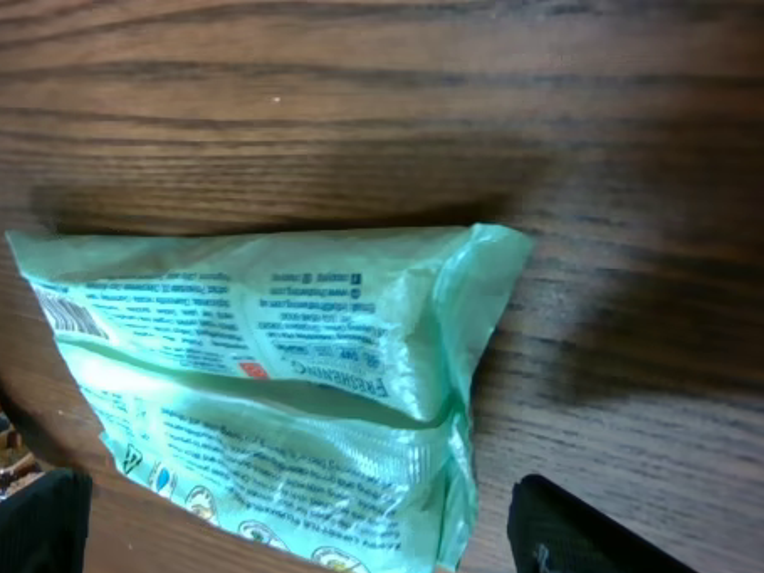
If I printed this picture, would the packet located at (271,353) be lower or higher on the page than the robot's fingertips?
The packet located at (271,353) is higher in the picture.
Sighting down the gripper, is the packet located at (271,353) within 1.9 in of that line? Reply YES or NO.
YES.
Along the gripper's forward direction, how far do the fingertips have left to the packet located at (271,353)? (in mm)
16 mm more.
